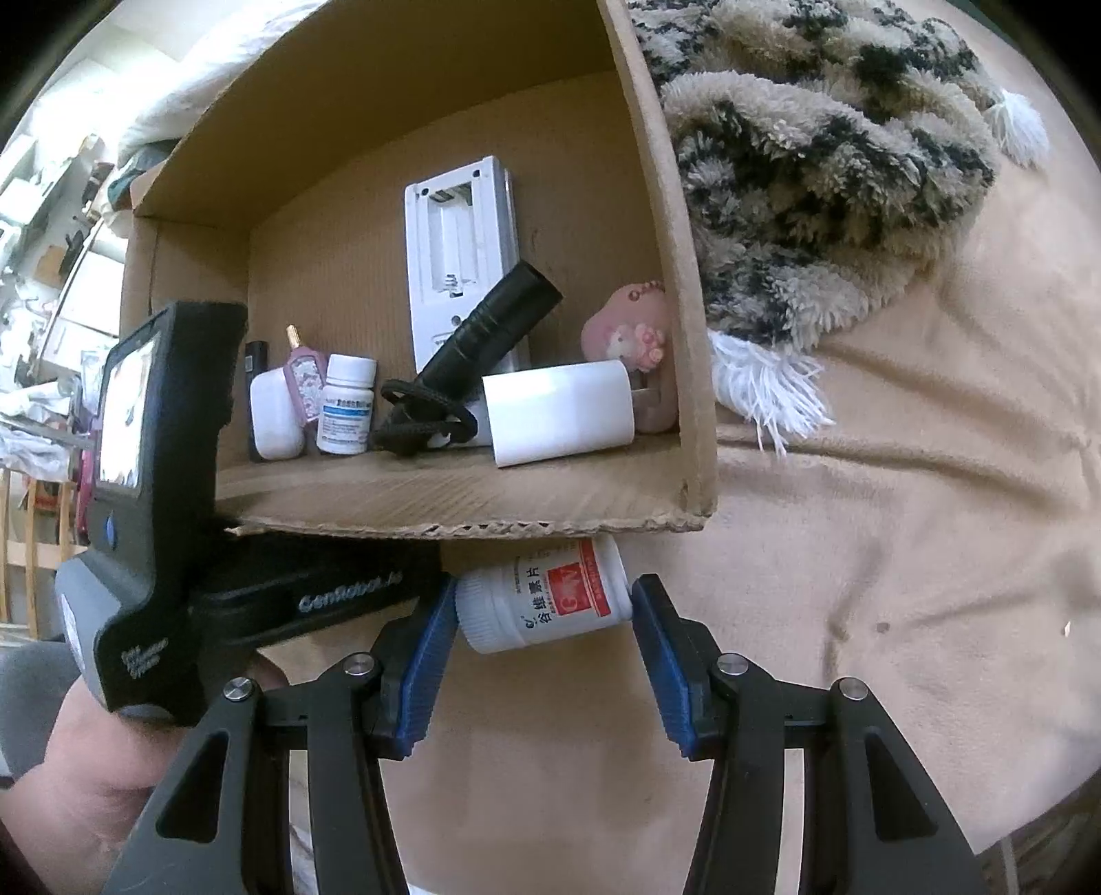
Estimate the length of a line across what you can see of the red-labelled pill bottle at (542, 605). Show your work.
True span ~ 2.5 cm
Endpoints: (529, 553), (551, 641)
Apparent span = sqrt((551 - 529)**2 + (641 - 553)**2) = 91 px
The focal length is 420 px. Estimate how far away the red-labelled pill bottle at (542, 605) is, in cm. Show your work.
Distance = focal length * true span / apparent span = 420 * 2.5 / 91 = 11.5 cm
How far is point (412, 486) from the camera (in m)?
0.118
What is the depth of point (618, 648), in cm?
14.5
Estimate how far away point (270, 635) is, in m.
0.090
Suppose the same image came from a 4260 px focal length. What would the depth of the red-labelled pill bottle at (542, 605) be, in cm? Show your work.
Distance = focal length * true span / apparent span = 4260 * 2.5 / 91 = 117.0 cm
